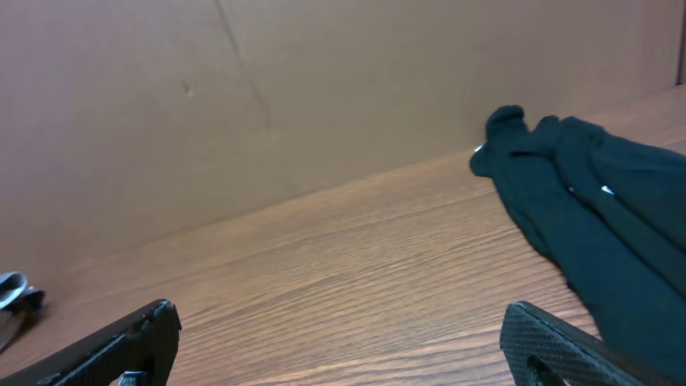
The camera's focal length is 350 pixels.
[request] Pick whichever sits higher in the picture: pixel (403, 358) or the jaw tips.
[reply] the jaw tips
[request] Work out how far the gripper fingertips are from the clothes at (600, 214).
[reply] 34.0cm
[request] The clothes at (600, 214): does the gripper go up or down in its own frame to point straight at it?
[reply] down
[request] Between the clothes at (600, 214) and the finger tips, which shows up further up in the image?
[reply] the clothes at (600, 214)
